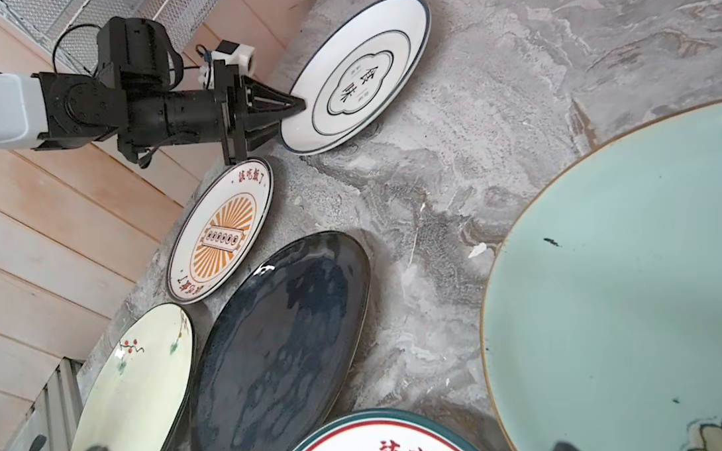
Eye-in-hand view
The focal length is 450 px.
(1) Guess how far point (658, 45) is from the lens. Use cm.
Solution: Approx. 28.4 centimeters.
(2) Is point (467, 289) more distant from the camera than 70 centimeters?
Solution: No.
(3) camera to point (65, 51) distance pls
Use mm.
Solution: Approx. 503 millimeters.
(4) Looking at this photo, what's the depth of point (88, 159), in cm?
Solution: Approx. 63.1 centimeters.
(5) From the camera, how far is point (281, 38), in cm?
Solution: Approx. 77.0 centimeters.
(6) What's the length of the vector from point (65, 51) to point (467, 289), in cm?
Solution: Approx. 52.4 centimeters.
